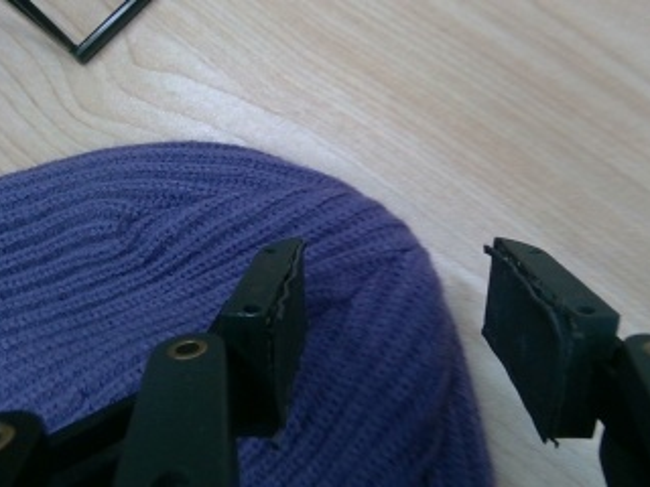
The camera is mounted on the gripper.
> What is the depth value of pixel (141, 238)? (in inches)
Roughly 5.2 in
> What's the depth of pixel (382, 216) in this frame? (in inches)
Roughly 4.8 in
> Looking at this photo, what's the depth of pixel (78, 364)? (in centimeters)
Roughly 11.8 cm
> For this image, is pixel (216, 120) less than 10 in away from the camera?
Yes
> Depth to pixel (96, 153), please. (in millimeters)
Roughly 153 mm
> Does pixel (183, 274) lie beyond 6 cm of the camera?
Yes
